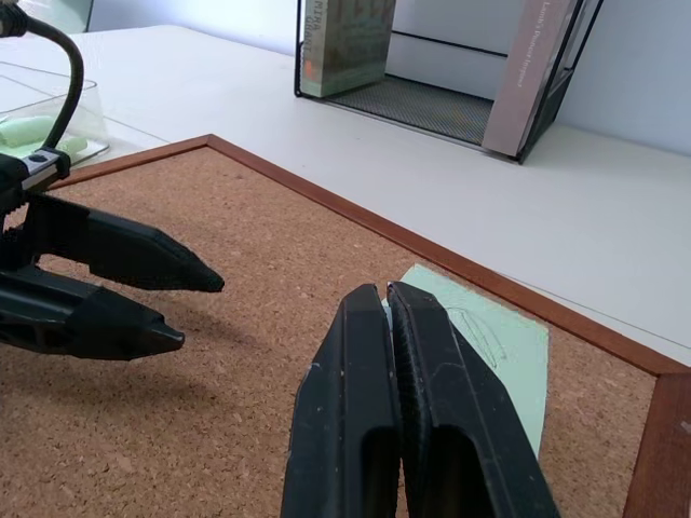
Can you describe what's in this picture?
Two black robot grippers are over a wood-framed cork board, one of them at a pale green piece of paper, with a black mesh rack holding books on the white surface behind.

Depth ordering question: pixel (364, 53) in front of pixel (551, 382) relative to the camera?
no

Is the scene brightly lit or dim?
It is fairly bright, with soft light that looks like daylight.

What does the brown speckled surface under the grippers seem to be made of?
Cork

